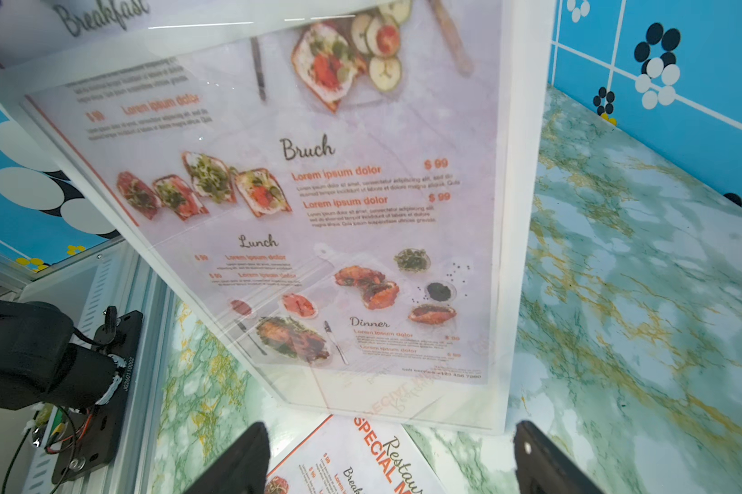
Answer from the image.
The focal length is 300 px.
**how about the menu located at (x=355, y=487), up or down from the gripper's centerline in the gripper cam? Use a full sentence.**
Going by the hand-eye camera, the hand must shift toward the menu located at (x=355, y=487) down.

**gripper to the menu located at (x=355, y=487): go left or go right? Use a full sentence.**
Compared with the jaws, the menu located at (x=355, y=487) is off to the left.

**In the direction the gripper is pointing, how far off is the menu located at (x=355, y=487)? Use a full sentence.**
Counting only the direction the gripper points, the menu located at (x=355, y=487) is ahead of the jaw tips by 10.0 centimeters.

